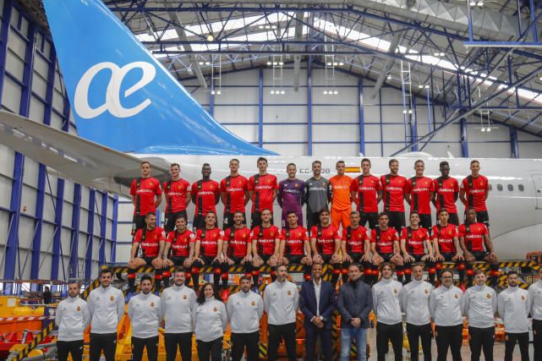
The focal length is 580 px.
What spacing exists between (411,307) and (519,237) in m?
8.70

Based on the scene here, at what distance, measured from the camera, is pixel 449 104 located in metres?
45.4

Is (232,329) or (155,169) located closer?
(232,329)

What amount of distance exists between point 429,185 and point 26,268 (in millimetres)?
24401

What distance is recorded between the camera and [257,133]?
45.2 meters

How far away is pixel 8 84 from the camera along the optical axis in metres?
27.9

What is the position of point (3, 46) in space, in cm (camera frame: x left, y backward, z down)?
(1186, -2694, -604)

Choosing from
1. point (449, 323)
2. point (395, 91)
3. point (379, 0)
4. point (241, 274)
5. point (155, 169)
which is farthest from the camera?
point (395, 91)

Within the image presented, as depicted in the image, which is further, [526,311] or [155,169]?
[155,169]

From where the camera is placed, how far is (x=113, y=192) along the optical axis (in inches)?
516

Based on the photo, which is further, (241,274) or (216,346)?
(241,274)

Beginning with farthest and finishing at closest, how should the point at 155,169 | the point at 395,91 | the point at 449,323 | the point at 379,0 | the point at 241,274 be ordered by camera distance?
1. the point at 395,91
2. the point at 379,0
3. the point at 155,169
4. the point at 241,274
5. the point at 449,323

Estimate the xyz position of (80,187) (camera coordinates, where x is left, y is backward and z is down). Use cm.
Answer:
(1109, -3560, 34)

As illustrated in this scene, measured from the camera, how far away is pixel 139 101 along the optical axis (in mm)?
14895

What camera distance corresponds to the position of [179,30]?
3472cm

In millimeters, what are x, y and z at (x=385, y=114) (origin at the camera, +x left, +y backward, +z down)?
(-9104, -45301, -5210)

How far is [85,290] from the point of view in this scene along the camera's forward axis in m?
10.1

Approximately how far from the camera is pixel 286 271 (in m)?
8.76

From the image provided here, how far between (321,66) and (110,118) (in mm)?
33032

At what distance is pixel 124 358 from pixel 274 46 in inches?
1254

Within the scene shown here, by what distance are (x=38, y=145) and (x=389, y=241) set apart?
260 inches

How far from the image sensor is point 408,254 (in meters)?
10.3

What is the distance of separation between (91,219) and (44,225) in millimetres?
5216
